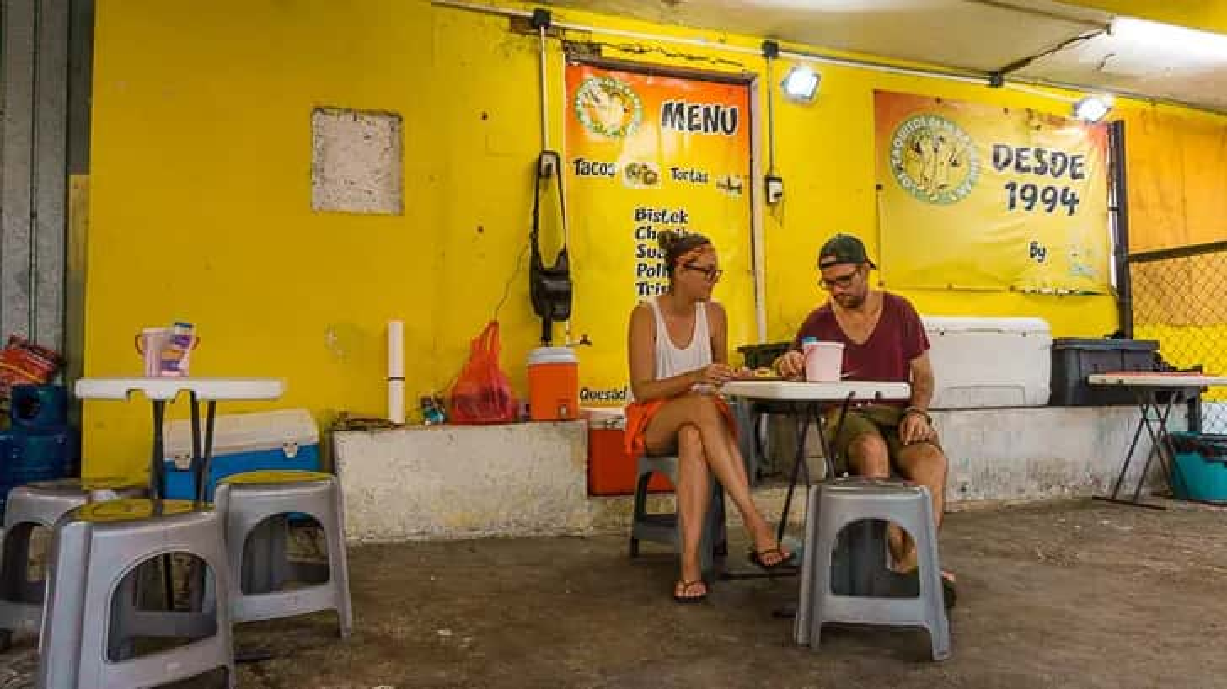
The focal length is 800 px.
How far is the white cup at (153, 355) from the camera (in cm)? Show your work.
Edge pixels: (156, 327), (156, 377)
Actual size ~ 13.9 cm
Size in the image = 377 - 327 = 50 px
Distance = focal length * actual size / size in the image = 800 * 13.9 / 50 = 222.4 cm
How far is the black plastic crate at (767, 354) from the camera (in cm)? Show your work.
Edge pixels: (736, 351), (792, 345)
Actual size ~ 31.5 cm
Size in the image = sqrt((792 - 736)**2 + (351 - 345)**2) = 56 px
Distance = focal length * actual size / size in the image = 800 * 31.5 / 56 = 450.0 cm
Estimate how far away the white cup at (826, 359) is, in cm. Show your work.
Edge pixels: (804, 361), (842, 361)
Actual size ~ 11.7 cm
Size in the image = 842 - 804 = 38 px
Distance = focal length * actual size / size in the image = 800 * 11.7 / 38 = 246.3 cm
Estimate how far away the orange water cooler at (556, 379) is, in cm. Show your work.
Edge pixels: (553, 346), (553, 420)
Actual size ~ 38.9 cm
Size in the image = 420 - 346 = 74 px
Distance = focal length * actual size / size in the image = 800 * 38.9 / 74 = 420.5 cm
